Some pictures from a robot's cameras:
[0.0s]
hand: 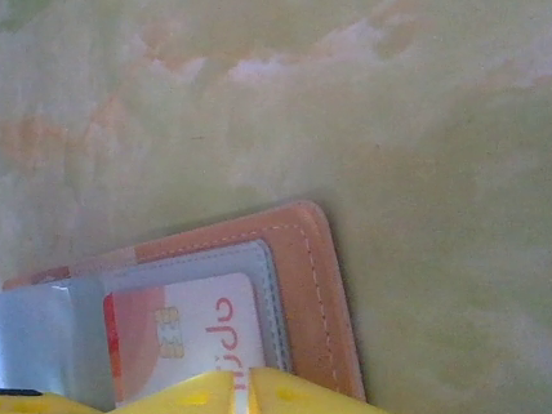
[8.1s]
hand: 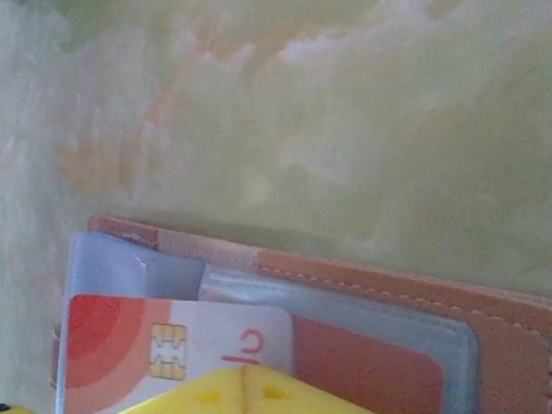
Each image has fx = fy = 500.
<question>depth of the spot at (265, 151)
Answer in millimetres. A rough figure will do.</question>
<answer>It's about 112 millimeters away.</answer>
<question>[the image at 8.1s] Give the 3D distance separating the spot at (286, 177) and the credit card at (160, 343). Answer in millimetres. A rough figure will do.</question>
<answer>That's roughly 44 millimeters.</answer>
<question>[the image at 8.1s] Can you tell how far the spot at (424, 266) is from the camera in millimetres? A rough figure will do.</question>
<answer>The camera is 84 millimeters from the spot at (424, 266).</answer>
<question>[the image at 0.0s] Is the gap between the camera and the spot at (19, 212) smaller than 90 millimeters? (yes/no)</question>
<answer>no</answer>
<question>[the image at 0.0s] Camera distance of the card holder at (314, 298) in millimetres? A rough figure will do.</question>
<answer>About 93 millimeters from the camera.</answer>
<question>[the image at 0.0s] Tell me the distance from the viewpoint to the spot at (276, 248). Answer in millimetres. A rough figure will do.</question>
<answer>About 98 millimeters from the camera.</answer>
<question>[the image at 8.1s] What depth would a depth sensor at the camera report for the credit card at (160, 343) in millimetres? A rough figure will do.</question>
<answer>Approximately 103 millimeters.</answer>
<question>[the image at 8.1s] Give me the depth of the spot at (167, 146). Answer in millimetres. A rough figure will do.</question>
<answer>143 millimeters or so.</answer>
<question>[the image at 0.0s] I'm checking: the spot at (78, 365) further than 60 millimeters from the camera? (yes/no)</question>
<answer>yes</answer>
